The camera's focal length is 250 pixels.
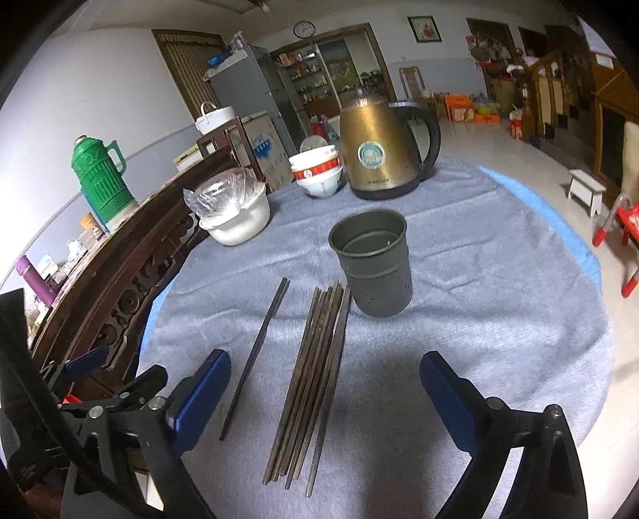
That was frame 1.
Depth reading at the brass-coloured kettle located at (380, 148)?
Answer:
15.3 inches
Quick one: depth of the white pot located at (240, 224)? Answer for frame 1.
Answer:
19.4 inches
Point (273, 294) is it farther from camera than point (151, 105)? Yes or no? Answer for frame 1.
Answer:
no
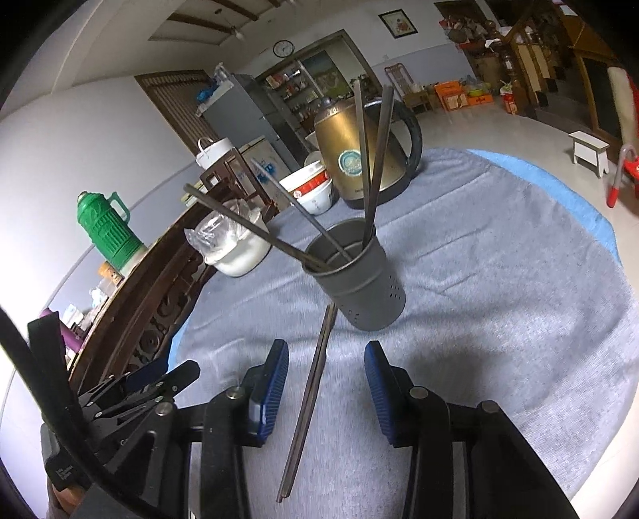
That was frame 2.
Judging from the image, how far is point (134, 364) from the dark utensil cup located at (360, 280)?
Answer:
22.4 inches
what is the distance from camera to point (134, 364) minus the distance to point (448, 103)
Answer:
-87.1 inches
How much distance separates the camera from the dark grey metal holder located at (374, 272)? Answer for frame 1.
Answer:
8.9 inches
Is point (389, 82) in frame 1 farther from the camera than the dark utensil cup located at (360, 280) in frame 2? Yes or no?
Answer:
yes
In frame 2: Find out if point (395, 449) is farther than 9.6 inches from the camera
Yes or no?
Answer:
no
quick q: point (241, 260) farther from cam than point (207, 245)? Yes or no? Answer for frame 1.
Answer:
no
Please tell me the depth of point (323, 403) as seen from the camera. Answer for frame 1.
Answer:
8.9 inches
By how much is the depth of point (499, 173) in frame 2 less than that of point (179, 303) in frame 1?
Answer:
5.5 inches
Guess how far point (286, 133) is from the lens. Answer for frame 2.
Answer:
106.2 inches
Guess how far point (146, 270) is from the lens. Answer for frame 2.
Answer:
20.6 inches
